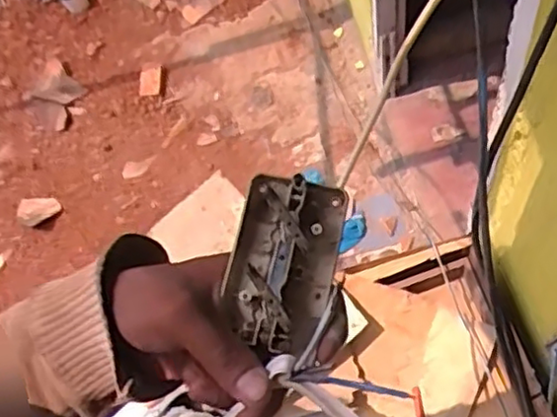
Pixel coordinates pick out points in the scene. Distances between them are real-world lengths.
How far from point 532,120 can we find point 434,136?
1.434 metres

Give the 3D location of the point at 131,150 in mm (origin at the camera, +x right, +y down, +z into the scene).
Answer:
(-535, -222, 2666)

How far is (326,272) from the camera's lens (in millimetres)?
370

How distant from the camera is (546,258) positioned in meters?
1.188

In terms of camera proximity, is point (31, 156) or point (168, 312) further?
point (31, 156)

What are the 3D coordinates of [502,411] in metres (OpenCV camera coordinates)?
(0.488, 0.447, 1.390)

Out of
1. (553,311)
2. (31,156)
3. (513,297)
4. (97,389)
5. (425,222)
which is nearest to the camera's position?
(97,389)

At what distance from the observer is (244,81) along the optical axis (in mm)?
2794

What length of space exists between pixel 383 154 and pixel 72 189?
3.814ft

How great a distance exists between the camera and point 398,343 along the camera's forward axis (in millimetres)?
1440

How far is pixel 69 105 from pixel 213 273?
2.561m

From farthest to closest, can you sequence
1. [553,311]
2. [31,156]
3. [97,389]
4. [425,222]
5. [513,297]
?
[31,156], [425,222], [513,297], [553,311], [97,389]

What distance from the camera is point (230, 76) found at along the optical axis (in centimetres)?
278.7

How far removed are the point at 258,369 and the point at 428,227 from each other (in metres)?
1.958

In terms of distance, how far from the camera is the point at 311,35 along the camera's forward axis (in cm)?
271.9

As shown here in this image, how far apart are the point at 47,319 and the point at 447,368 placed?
117.6 cm

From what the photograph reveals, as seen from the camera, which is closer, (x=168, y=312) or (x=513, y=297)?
(x=168, y=312)

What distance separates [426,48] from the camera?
7.560ft

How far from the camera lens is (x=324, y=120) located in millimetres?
2611

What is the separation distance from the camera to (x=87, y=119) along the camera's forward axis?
275.3 centimetres

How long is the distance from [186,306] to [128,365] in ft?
0.202

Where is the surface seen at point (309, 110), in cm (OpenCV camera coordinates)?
(13.0, -38.4, 262.3)

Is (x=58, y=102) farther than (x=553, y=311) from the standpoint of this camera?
Yes
